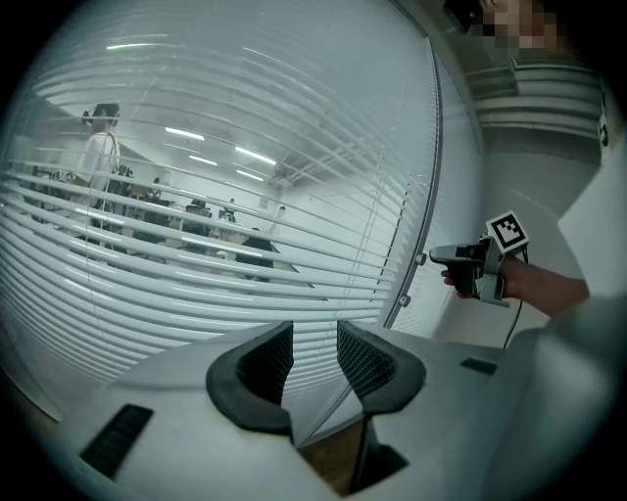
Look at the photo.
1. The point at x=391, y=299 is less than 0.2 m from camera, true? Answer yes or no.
no
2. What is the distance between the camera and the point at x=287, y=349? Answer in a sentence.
The z-distance from the camera to the point at x=287, y=349 is 0.09 m.
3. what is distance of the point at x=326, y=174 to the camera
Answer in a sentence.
The camera is separated from the point at x=326, y=174 by 0.18 m.
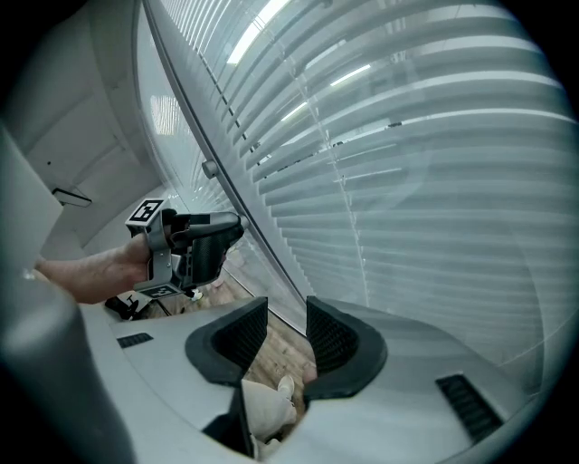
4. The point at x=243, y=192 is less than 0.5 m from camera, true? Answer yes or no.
yes
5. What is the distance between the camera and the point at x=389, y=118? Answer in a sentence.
The z-distance from the camera to the point at x=389, y=118 is 0.07 m.
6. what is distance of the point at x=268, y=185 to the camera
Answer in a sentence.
The camera is separated from the point at x=268, y=185 by 0.20 m.
